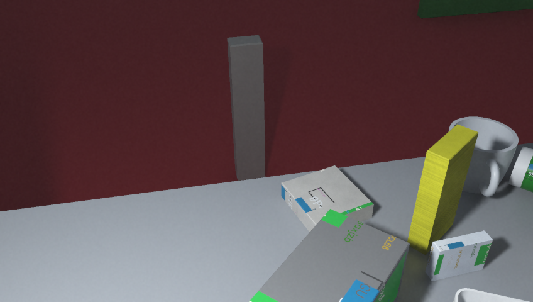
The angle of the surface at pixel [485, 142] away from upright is 4°.
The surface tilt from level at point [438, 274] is 90°.
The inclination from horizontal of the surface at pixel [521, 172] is 70°.
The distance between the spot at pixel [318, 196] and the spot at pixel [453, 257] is 7 inches.
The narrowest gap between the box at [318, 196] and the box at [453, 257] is 4 inches.
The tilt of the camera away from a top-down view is 54°.
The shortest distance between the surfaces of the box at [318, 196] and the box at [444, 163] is 2 inches.
